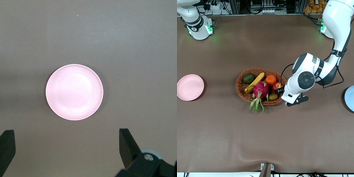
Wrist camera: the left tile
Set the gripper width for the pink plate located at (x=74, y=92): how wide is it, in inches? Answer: I'd say 7.8in.
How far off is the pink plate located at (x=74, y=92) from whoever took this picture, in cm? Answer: Close to 62.4cm.
